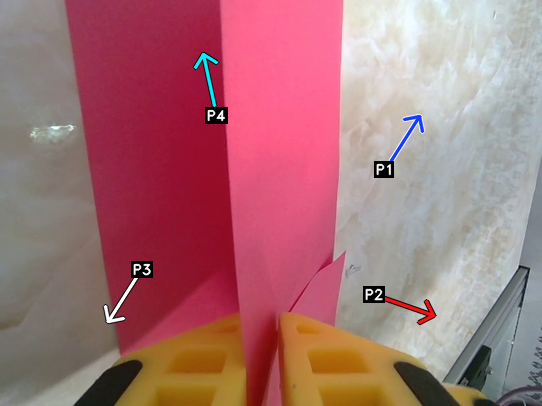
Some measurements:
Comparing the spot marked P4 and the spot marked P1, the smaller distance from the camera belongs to the spot marked P4.
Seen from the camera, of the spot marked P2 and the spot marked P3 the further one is the spot marked P2.
